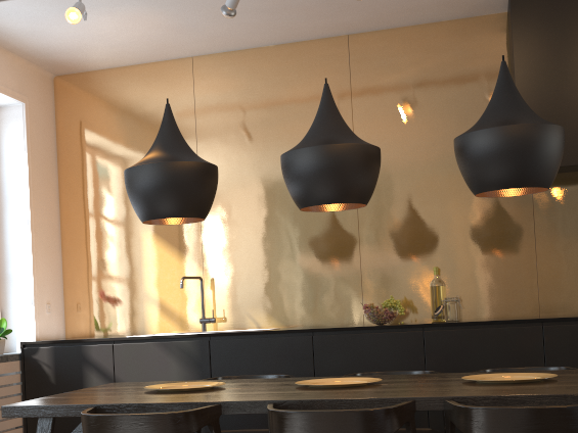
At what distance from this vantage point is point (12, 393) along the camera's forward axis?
217 inches

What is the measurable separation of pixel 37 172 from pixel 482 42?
3037 mm

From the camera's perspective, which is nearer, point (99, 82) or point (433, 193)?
point (433, 193)

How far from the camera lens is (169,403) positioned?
10.7 feet

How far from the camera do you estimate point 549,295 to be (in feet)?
18.6

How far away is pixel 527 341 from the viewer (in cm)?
501

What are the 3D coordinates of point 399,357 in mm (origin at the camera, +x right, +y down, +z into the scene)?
(621, 802, 5139)

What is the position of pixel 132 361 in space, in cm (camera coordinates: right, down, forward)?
(-96, 89, 547)

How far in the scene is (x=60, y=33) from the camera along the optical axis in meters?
5.60

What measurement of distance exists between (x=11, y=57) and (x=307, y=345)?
8.98ft

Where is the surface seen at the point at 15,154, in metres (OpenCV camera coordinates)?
(-1.84, -0.42, 6.02)

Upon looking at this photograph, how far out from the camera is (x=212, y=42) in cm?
604

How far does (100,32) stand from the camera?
5647 mm

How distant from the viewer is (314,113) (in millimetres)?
6102

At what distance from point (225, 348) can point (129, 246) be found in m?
1.33

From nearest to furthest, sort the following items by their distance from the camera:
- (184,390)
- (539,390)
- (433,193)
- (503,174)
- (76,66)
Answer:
(539,390) < (503,174) < (184,390) < (433,193) < (76,66)

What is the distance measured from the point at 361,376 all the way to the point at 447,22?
2747mm

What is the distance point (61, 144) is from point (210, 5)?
1.77m

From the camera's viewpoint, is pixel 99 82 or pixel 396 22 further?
pixel 99 82

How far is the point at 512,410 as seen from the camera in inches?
108

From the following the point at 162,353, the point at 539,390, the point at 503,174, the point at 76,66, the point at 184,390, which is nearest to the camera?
the point at 539,390

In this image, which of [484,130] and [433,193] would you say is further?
[433,193]

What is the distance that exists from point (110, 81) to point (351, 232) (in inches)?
80.0
